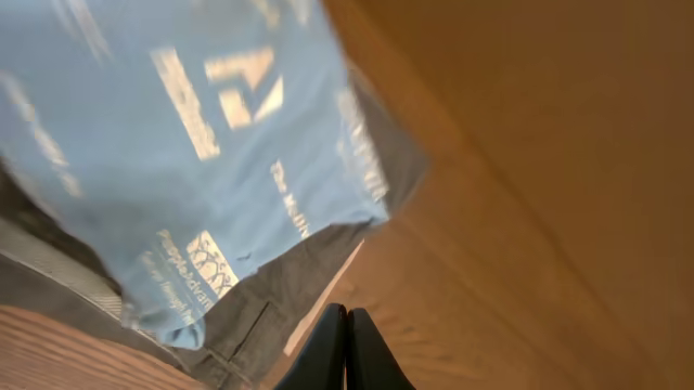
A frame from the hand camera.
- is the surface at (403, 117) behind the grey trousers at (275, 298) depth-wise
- Yes
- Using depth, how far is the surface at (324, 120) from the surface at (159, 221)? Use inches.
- Straight line: 4.3 inches.
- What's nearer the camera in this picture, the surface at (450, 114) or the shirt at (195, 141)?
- Looks like the shirt at (195, 141).
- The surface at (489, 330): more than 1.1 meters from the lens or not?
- No
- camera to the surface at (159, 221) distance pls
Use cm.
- Depth: 18.5 centimeters.
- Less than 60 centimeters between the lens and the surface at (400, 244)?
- Yes
